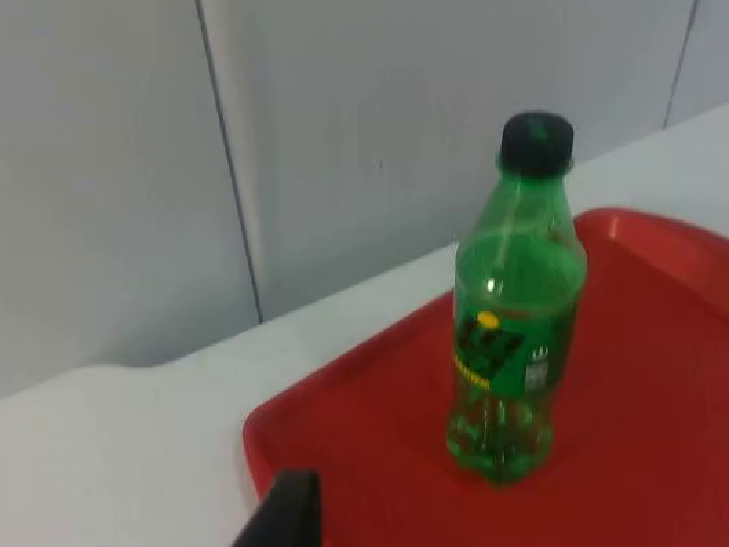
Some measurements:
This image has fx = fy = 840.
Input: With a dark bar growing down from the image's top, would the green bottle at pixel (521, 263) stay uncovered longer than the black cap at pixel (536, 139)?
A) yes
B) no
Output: A) yes
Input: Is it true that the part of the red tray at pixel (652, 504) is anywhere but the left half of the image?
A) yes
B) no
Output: A) yes
